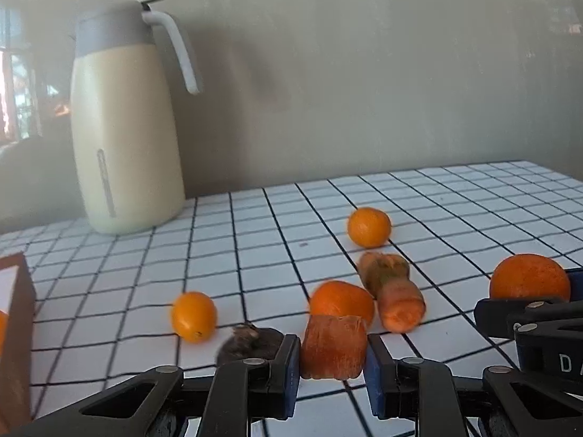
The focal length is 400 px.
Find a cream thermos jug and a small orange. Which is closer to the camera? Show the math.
Cream thermos jug: at (122, 116), depth ≈ 37.9 cm
Small orange: at (193, 311), depth ≈ 23.8 cm
Compare the depths: 23.8 < 37.9
Answer: small orange
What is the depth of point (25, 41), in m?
0.40
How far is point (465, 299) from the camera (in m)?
0.28
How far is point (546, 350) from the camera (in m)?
0.10
